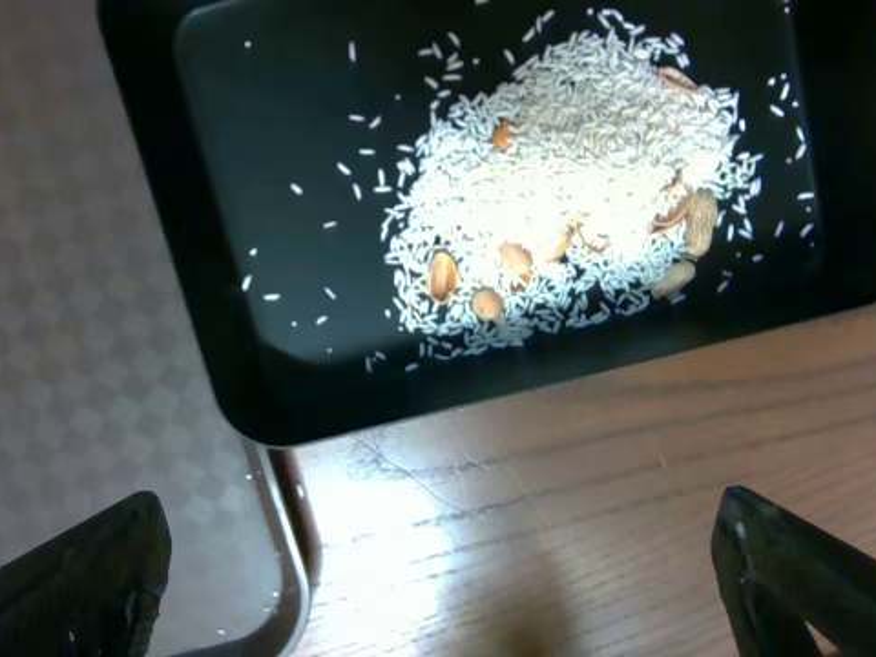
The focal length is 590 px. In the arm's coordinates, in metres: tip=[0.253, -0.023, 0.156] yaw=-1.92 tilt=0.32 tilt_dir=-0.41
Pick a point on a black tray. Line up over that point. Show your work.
Black tray: at (238, 108)
Where the gripper would land: (423, 364)
Gap right in the image ≈ -0.077 m
Gap up in the image ≈ 0.107 m
Image right, in the arm's axes = (cos(yaw), sin(yaw)) = (cos(-1.92), sin(-1.92)) = (-0.342, -0.940)
Image up, in the arm's axes = (-sin(yaw), cos(yaw)) = (0.940, -0.342)
Move = gap right × image right + gap up × image up = -0.077 × (-0.342, -0.940) + 0.107 × (0.940, -0.342) = (0.127, 0.036) m
Goal = tip + move = (0.253, -0.023) + (0.127, 0.036) = (0.380, 0.013) m
Length of the move = √(0.127² + 0.036²) = 0.132 m
Lined up before moving (within 0.02 m)? 0.132 ≥ 0.02, so no
